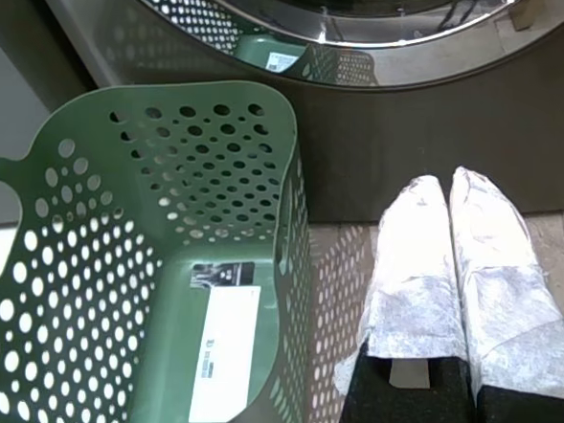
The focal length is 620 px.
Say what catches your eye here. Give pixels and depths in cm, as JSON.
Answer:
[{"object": "basket", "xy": [69, 282], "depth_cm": 73.1}]

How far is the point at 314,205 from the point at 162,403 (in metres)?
0.33

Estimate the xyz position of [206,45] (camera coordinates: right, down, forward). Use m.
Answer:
(-0.073, -0.169, 0.654)

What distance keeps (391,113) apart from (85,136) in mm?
345

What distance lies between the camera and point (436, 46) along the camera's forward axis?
0.60 m

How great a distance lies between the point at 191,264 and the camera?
0.94m

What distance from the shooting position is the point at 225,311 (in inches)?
34.81

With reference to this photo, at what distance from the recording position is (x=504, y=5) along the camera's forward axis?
552 millimetres

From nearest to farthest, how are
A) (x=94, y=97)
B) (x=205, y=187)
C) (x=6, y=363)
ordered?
(x=6, y=363)
(x=94, y=97)
(x=205, y=187)

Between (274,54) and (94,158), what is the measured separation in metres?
0.26

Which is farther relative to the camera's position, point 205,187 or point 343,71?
point 205,187

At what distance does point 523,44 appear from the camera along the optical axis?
58.9cm

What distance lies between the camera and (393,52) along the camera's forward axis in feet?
2.00

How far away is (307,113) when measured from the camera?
2.395 feet

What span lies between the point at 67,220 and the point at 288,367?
301mm

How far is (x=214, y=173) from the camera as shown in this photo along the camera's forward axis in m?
0.81

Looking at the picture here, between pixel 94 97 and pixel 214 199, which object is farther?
pixel 214 199

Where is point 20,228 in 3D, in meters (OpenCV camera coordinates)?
(-0.252, 0.017, 0.664)
